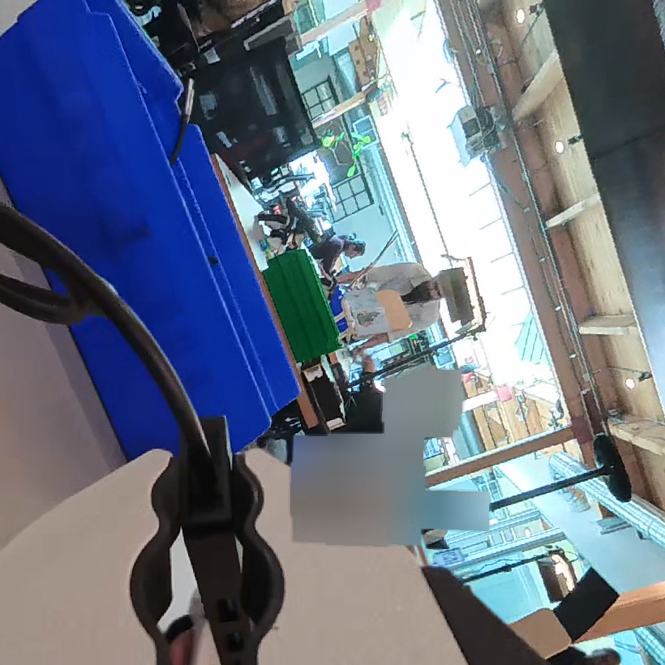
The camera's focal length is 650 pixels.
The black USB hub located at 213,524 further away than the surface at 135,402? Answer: no
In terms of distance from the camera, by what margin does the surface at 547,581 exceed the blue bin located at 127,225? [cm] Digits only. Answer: 357.2
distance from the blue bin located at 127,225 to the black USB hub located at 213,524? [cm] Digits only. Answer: 31.2
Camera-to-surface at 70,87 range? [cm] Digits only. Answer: 40.4
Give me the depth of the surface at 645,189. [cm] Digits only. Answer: 438.2
